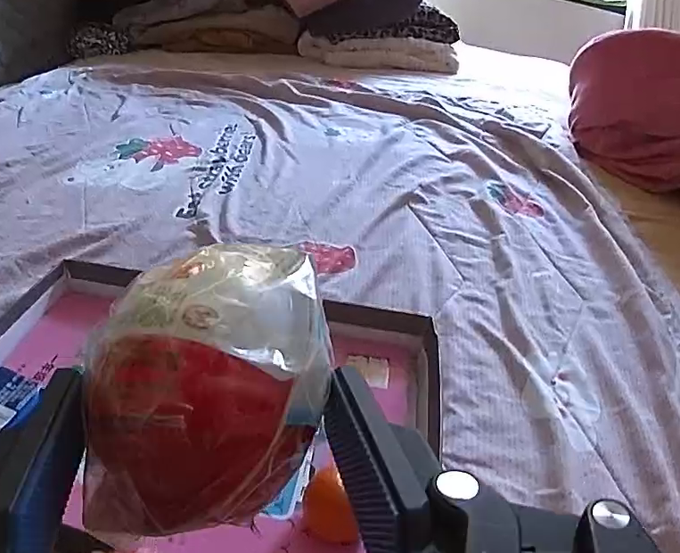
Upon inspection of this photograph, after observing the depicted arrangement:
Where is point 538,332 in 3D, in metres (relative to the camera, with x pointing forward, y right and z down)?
(0.437, 0.168, 0.047)

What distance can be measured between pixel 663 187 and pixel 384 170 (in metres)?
0.442

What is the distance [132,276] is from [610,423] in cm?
38.5

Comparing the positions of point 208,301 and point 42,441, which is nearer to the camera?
point 42,441

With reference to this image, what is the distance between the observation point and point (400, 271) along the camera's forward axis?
1.637 ft

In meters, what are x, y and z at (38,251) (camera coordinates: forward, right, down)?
(0.443, -0.271, -0.020)

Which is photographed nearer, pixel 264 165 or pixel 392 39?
pixel 264 165

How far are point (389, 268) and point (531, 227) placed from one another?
19.3 cm

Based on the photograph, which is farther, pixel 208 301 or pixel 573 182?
pixel 573 182

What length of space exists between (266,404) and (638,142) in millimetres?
821

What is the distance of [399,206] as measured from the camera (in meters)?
0.595

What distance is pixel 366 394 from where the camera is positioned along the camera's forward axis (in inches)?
4.27

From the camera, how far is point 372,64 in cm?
119.0

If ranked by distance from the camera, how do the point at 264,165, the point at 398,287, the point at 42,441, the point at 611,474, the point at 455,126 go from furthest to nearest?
the point at 455,126, the point at 264,165, the point at 398,287, the point at 611,474, the point at 42,441

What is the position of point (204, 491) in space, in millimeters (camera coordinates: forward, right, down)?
(94, -23, 41)

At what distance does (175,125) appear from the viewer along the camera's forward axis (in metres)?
0.735

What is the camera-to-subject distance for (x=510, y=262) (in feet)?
1.677

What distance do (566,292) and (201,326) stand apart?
0.464 metres

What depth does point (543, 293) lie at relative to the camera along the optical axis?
481 millimetres

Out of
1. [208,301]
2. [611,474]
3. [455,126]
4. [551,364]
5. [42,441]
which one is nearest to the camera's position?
[42,441]

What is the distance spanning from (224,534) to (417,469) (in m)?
0.211

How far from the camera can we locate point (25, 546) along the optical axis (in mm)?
66

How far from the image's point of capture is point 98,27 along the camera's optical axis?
121.2 centimetres
